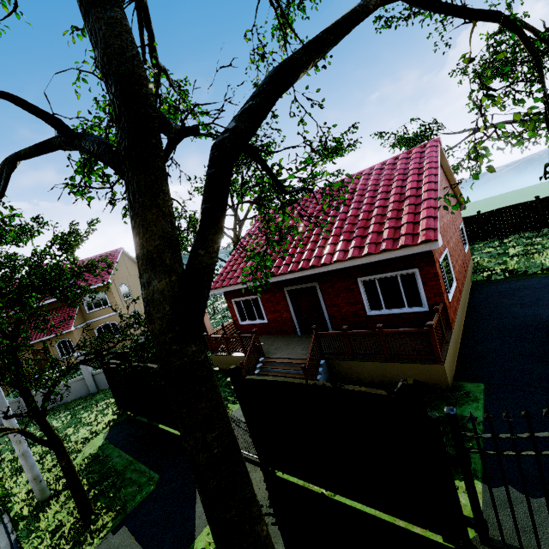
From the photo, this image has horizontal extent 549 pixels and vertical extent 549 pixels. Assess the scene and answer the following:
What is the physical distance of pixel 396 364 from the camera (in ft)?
25.2

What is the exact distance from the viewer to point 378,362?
8.01m

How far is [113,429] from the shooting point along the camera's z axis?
1113 centimetres

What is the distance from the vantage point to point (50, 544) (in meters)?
6.48

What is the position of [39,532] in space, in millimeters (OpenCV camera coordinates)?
(-6040, 6636, 7066)

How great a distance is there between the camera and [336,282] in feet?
34.1

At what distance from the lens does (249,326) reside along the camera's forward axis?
1414 cm

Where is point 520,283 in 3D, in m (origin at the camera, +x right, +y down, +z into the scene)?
(10.74, 0.39, 12.00)

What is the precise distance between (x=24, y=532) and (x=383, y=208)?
46.5ft

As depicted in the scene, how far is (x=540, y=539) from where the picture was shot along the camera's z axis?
383 cm

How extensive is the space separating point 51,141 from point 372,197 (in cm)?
1001

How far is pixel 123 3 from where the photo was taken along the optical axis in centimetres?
283

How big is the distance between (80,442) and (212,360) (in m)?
5.86

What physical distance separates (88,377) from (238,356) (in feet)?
34.3

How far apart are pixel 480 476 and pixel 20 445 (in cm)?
1137

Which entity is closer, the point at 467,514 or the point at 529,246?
the point at 467,514

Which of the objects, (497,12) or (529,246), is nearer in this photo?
(497,12)

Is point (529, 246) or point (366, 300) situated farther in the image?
point (529, 246)

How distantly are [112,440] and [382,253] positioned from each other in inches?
461

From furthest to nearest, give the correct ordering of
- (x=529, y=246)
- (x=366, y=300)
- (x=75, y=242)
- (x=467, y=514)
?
(x=529, y=246) → (x=366, y=300) → (x=75, y=242) → (x=467, y=514)

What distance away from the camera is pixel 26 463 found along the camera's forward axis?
309 inches

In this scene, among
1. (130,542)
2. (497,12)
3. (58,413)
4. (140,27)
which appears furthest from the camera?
(58,413)

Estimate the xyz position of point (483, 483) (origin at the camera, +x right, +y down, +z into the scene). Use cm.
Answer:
(360, 360, 473)
